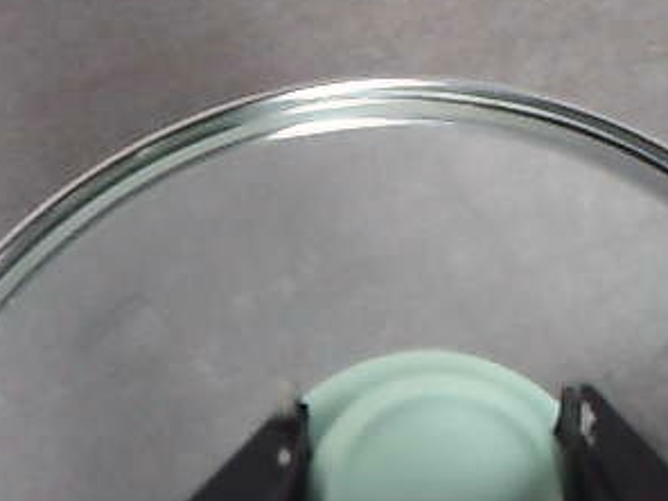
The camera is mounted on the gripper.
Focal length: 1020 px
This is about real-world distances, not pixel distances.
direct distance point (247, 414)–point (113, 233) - 24 centimetres
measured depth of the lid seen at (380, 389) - 11 centimetres
